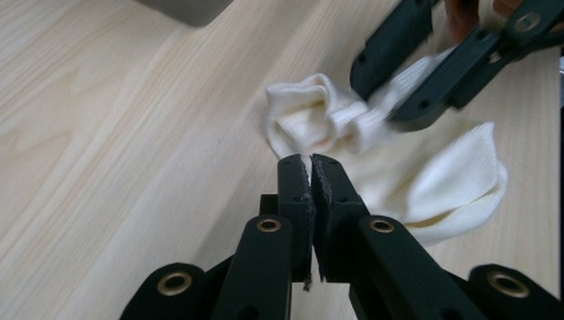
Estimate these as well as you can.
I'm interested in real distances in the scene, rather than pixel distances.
The distance from the spot at <94, 182> to the spot at <350, 247> is 11.9cm.
The camera depth at the spot at <137, 107> is 14.8cm.
Of the pair the spot at <180, 123> and the spot at <150, 238>, the one farther out is the spot at <180, 123>.
Of the spot at <94, 182> and the spot at <350, 247>, the one with the larger depth is the spot at <94, 182>.
The estimated distance from the spot at <180, 123> to the spot at <137, 107> is 2.4cm.
The spot at <12, 99> is at a depth of 14.2cm.
In this image, the depth of the spot at <81, 147> is roughly 13.6cm.
